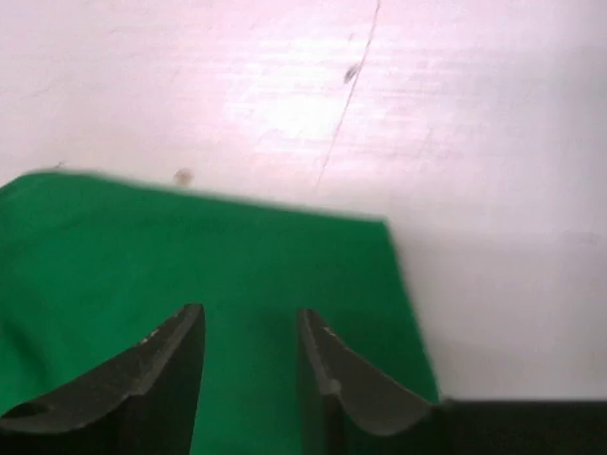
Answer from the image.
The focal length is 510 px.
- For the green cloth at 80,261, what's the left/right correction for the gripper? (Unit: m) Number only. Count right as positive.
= -0.074
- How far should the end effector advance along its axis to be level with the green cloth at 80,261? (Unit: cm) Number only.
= 5.6
